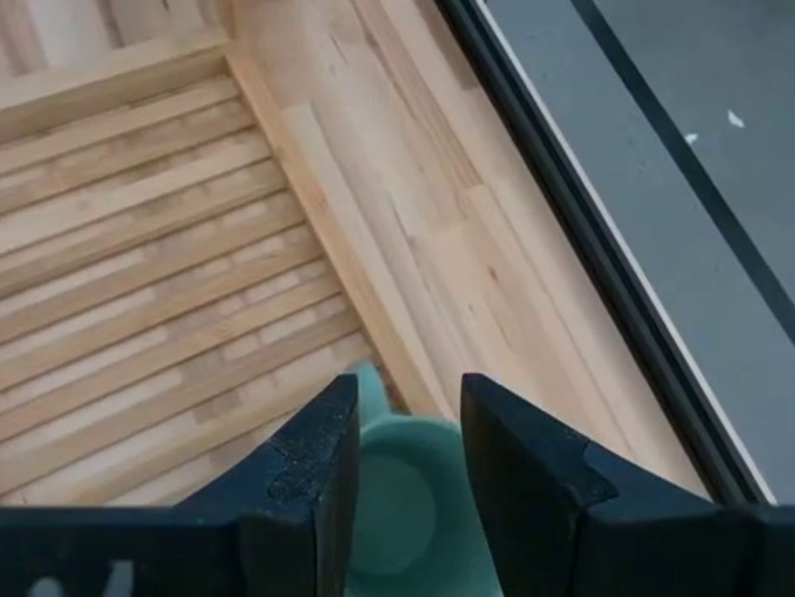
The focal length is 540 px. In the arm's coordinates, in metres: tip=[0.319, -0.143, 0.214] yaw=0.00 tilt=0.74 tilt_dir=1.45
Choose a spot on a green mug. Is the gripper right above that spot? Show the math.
Green mug: at (399, 496)
Where the gripper would land: (341, 471)
Offset right in the picture ≈ 0.033 m
Offset up in the picture ≈ -0.014 m
Picture right, in the arm's axes = (cos(yaw), sin(yaw)) = (cos(0.00), sin(0.00)) = (1.000, 0.000)
Picture up, in the arm's axes = (-sin(yaw), cos(yaw)) = (0.000, 1.000)
Move = offset right × picture right + offset up × picture up = 0.033 × (1.000, 0.000) + (-0.014) × (0.000, 1.000) = (0.033, -0.014) m
Target = tip + move = (0.319, -0.143) + (0.033, -0.014) = (0.352, -0.157) m
Length of the move = √(0.033² + (-0.014)²) = 0.036 m
Lined up (within 0.02 m)? 0.036 ≥ 0.02, so no
